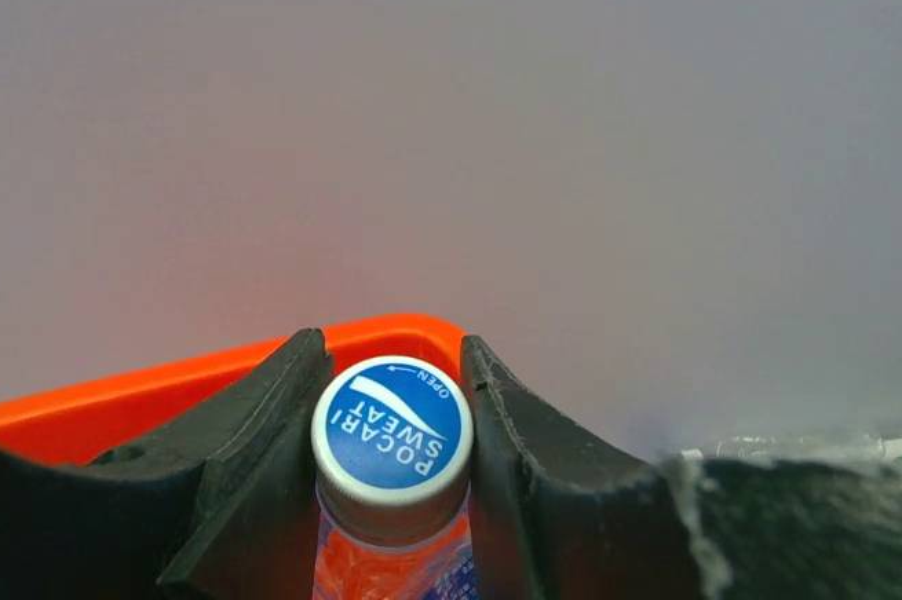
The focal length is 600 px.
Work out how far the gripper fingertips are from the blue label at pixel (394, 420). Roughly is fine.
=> roughly 2 in
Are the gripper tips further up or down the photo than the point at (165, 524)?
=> up
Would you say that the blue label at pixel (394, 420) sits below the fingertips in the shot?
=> yes
